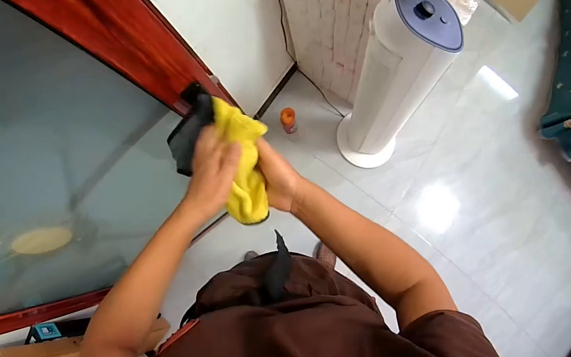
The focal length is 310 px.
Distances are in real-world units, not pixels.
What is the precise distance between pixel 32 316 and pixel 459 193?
74.56 inches

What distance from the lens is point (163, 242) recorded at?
1.175ft

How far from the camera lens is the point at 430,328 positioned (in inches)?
9.51

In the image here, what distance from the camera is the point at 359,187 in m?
1.43

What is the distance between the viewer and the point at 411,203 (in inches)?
53.56

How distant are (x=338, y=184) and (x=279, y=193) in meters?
1.06

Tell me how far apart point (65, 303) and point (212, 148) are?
0.99 metres

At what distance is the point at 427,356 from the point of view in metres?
0.20

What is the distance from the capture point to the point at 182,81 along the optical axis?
42.9cm

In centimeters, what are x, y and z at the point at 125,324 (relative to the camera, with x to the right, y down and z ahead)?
(-19.3, 17.9, 30.7)

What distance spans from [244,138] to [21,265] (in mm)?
804

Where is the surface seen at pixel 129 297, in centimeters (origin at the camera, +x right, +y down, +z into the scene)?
(-18.8, 14.5, 32.0)

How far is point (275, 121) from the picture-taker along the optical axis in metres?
1.52

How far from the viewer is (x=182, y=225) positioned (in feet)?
1.20

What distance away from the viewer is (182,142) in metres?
0.49

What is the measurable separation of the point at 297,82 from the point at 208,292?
47.86 inches

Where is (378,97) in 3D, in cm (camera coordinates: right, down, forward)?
(26.0, -22.3, 80.4)
